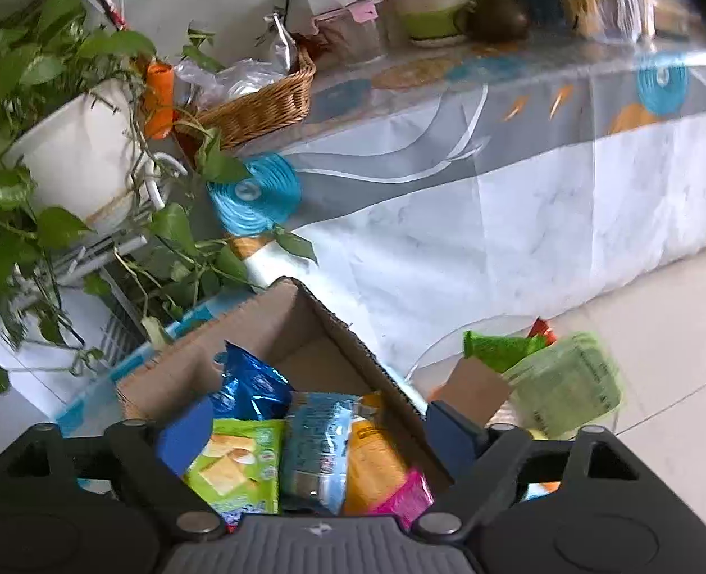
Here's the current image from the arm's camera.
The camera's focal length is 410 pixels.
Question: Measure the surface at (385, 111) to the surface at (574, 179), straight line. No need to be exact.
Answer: about 0.27 meters

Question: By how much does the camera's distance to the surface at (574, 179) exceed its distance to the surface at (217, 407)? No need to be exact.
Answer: about 0.22 meters

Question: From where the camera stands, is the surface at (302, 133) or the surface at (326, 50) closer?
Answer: the surface at (302, 133)

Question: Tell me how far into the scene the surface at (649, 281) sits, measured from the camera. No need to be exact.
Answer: about 0.64 meters

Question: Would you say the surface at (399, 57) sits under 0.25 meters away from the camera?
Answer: nope

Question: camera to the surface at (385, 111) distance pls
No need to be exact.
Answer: about 0.43 meters

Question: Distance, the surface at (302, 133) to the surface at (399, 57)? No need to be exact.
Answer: about 0.26 meters

